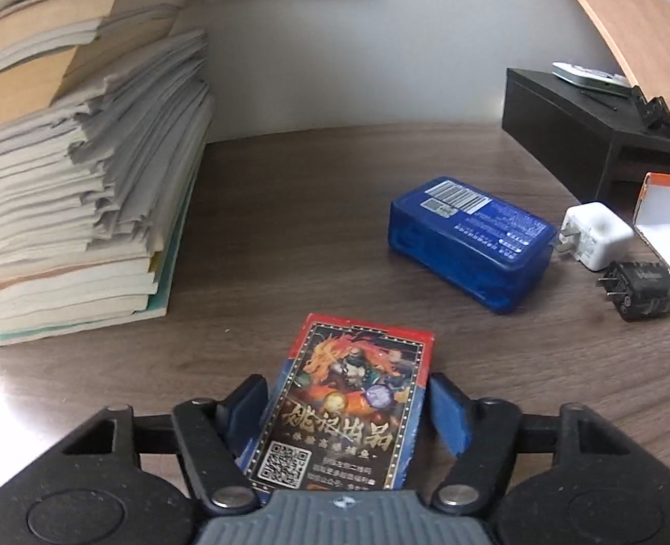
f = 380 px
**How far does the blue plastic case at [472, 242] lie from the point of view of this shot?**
18.6 cm

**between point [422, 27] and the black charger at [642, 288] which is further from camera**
Point [422, 27]

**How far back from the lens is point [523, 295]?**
19.4 cm

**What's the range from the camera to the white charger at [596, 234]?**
19.8 cm

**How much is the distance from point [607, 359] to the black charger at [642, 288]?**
4.9 cm

